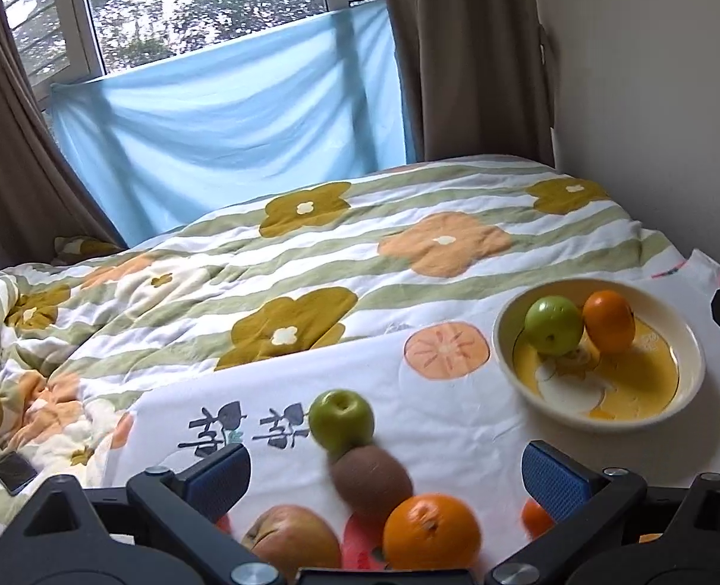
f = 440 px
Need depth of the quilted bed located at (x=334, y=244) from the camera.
approximately 1056 millimetres

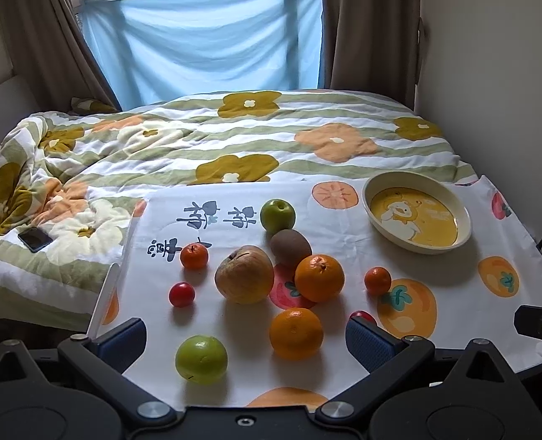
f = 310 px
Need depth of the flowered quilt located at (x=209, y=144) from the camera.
approximately 1099 millimetres

